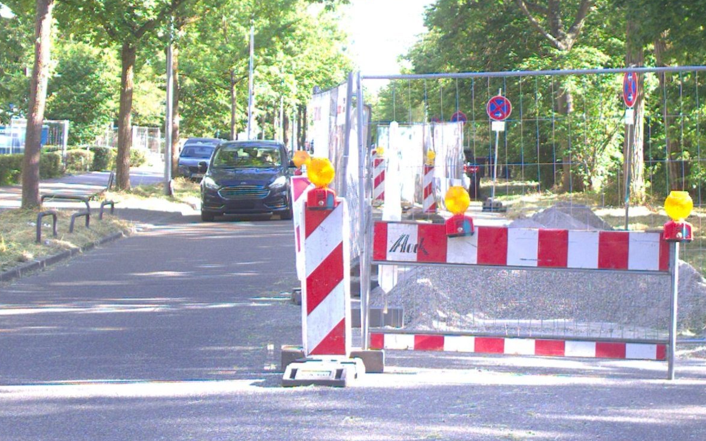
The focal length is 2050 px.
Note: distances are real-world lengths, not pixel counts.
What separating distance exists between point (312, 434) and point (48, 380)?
11.3 feet

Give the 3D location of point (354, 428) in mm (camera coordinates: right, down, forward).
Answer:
(5, 1112, 11057)

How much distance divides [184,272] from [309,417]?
539 inches

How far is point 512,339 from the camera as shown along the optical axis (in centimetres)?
1651

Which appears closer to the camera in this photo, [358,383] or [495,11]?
[358,383]

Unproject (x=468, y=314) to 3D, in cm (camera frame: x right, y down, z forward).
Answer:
(101, 81, 1798)

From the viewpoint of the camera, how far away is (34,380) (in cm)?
1379

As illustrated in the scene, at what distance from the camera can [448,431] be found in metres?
11.1

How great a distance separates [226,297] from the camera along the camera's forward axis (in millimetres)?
20958

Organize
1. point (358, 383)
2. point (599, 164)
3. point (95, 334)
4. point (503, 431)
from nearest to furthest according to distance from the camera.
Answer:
point (503, 431) → point (358, 383) → point (95, 334) → point (599, 164)

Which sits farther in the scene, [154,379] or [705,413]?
[154,379]

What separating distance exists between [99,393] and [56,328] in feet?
15.9

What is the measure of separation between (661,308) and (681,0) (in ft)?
31.9

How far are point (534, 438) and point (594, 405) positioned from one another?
1584mm

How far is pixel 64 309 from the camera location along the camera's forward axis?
19.7 meters

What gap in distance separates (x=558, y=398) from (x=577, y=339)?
395cm

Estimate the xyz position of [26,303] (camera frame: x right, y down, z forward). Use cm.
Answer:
(-326, 82, 2043)

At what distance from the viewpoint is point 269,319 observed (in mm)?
18070

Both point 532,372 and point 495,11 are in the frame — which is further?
point 495,11

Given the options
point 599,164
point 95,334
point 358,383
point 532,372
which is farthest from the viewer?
point 599,164

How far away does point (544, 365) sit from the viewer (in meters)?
14.5

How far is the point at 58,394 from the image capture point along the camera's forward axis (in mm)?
12983

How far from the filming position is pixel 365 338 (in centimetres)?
1622
